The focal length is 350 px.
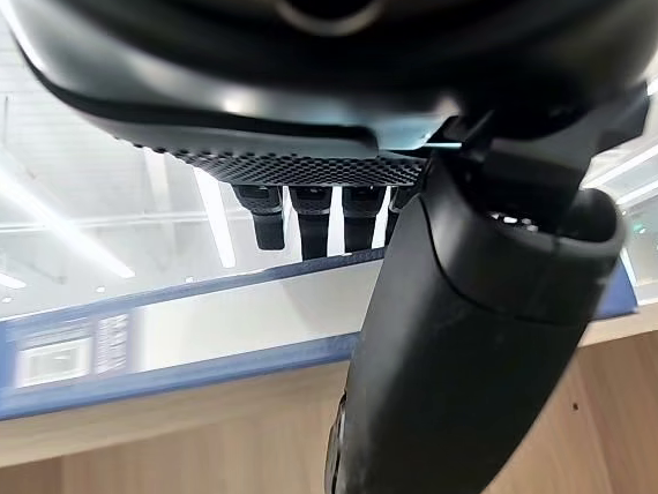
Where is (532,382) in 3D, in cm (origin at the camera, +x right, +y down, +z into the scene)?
(3.7, 2.4, 6.2)

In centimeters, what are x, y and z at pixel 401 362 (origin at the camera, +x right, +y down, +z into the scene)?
(1.4, 2.2, 6.5)

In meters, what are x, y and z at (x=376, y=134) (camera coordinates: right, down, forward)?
(0.008, -0.019, 0.058)

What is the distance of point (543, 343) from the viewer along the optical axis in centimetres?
5.8

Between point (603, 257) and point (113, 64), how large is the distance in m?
0.079

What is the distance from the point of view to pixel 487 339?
0.059m

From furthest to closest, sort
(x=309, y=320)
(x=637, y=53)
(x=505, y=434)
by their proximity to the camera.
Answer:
(x=309, y=320) → (x=505, y=434) → (x=637, y=53)

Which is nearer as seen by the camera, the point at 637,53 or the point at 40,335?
the point at 637,53

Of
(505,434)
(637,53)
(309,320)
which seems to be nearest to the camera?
(637,53)

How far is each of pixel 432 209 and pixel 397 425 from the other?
0.044m

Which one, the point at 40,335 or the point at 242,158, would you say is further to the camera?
the point at 40,335

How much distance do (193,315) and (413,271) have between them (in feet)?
0.267

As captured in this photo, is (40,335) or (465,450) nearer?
(465,450)

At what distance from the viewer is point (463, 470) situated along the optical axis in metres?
0.073

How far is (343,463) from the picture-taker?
83 millimetres

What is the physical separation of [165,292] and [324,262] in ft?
0.177

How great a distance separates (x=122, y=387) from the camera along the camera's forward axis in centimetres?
11.3

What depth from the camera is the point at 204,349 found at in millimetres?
110

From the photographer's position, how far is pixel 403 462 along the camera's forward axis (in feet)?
0.243

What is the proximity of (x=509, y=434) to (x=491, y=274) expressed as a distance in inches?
1.42

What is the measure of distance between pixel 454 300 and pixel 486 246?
0.42 inches

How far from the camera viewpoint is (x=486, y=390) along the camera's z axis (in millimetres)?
63

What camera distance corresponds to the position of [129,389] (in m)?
0.113
